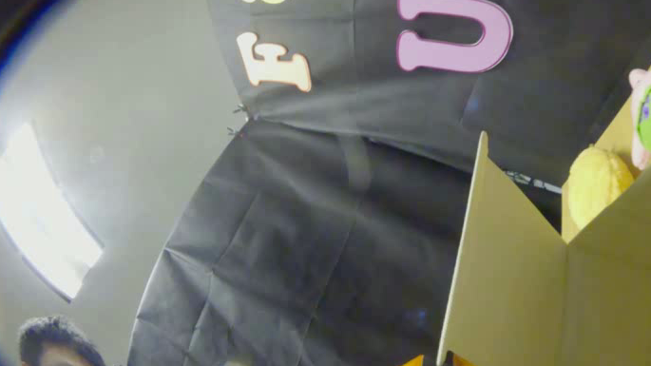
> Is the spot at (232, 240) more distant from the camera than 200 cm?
no
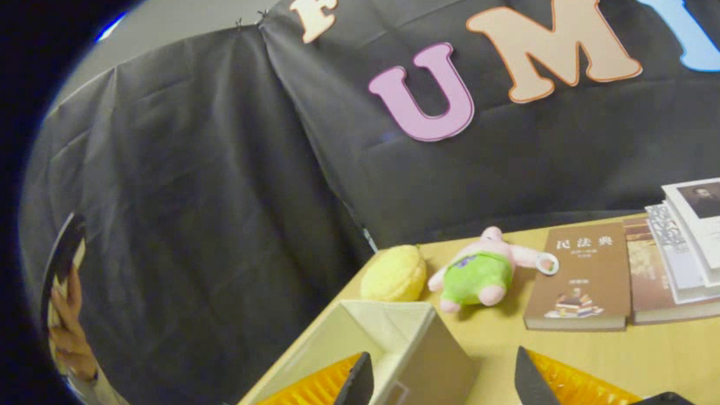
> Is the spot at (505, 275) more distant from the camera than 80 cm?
no
